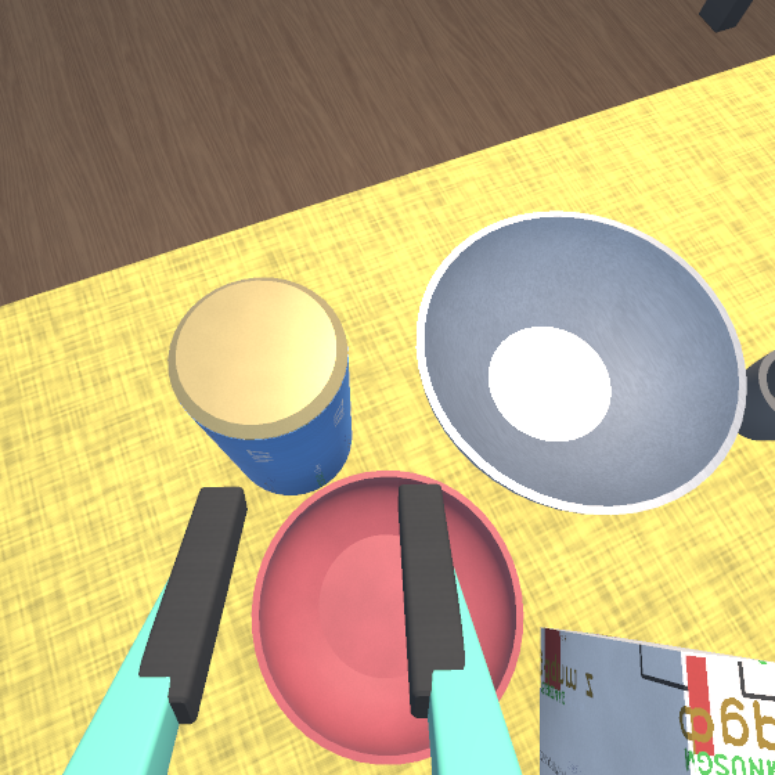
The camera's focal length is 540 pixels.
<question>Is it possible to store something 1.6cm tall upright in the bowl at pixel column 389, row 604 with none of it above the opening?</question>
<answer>yes</answer>
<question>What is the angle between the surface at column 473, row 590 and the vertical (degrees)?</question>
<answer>56</answer>
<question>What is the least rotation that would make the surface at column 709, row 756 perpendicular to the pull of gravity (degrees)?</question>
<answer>0</answer>
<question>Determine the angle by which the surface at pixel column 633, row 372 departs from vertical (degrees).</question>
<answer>56</answer>
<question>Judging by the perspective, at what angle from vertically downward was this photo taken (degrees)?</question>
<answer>21</answer>
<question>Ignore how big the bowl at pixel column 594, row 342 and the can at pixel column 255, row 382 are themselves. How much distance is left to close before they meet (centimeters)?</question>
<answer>3.7</answer>
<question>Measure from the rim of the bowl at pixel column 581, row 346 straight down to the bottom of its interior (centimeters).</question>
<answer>5.0</answer>
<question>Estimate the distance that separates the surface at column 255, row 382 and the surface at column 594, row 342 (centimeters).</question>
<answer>23.0</answer>
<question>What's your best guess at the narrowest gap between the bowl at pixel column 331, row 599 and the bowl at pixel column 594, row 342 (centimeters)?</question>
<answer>1.5</answer>
